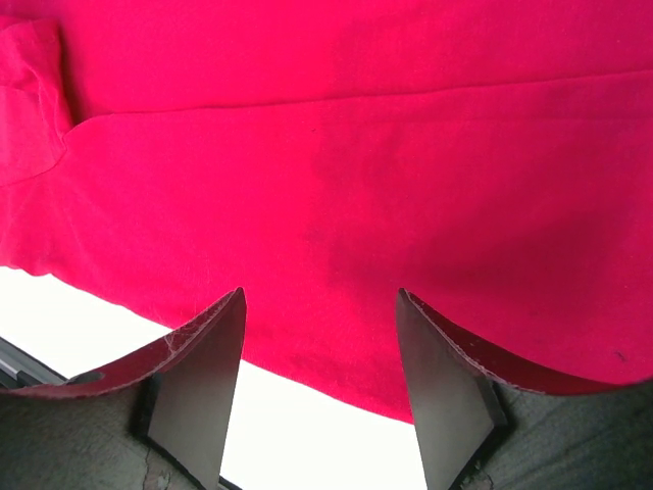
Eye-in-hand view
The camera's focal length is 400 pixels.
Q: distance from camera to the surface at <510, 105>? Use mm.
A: It's about 129 mm away.
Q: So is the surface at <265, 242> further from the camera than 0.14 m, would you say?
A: Yes
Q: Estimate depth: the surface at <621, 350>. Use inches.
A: Around 5.0 in.
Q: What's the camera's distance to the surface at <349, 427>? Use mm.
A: That's 194 mm.
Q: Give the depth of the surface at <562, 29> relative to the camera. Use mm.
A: The depth is 118 mm.
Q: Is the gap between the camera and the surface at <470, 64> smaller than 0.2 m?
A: Yes
